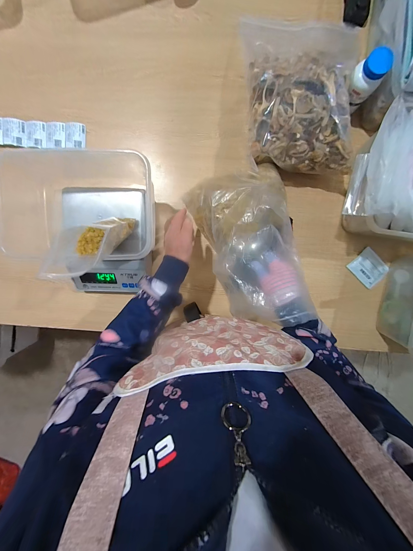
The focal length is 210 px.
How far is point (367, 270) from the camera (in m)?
0.517
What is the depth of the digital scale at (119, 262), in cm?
49.8
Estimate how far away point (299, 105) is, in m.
0.390
